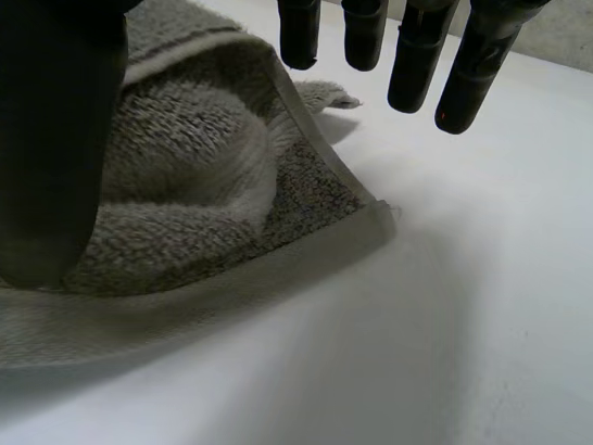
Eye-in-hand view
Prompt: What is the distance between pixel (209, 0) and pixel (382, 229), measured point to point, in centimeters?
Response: I'd say 51.8 cm.

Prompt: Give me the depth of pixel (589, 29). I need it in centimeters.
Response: 52.7 cm, roughly.

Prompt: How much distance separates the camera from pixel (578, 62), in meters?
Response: The depth is 0.546 m.

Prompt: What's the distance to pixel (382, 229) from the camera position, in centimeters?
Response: It's about 27.9 cm away.

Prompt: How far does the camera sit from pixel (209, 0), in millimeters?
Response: Close to 627 mm.

